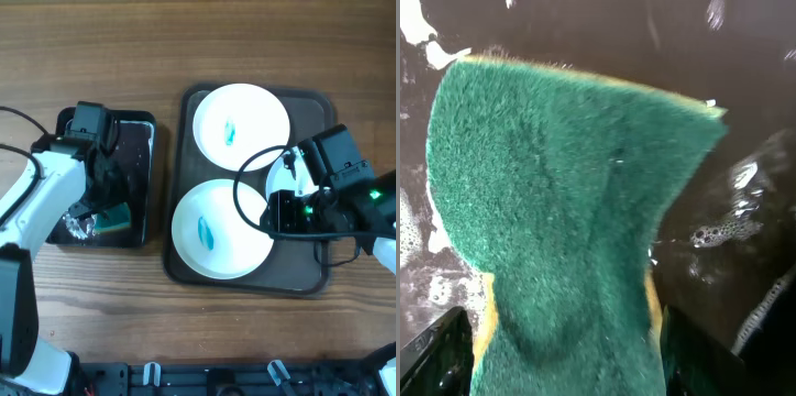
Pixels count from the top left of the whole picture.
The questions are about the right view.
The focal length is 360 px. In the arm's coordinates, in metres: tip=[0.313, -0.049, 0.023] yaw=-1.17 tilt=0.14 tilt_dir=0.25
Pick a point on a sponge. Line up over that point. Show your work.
Sponge: at (566, 188)
Spot straight below the gripper: (563, 304)
Gap right in the image ≈ 0.001 m
Gap up in the image ≈ 0.034 m
Image right, in the arm's axes = (cos(yaw), sin(yaw)) = (cos(-1.17), sin(-1.17)) = (0.390, -0.921)
Image up, in the arm's axes = (-sin(yaw), cos(yaw)) = (0.921, 0.390)
Move = gap right × image right + gap up × image up = 0.001 × (0.390, -0.921) + 0.034 × (0.921, 0.390) = (0.032, 0.012) m
New position = tip + move = (0.313, -0.049) + (0.032, 0.012) = (0.345, -0.037) m
Length of the move = √(0.032² + 0.012²) = 0.034 m
Lined up to begin with (within 0.02 m)? 0.034 ≥ 0.02, so no
